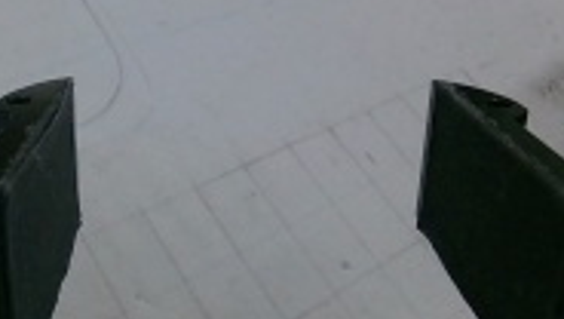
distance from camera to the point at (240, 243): 201 mm.
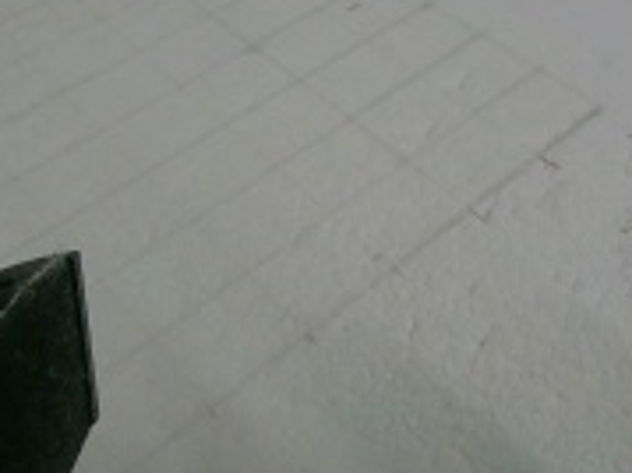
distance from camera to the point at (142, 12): 222 mm.
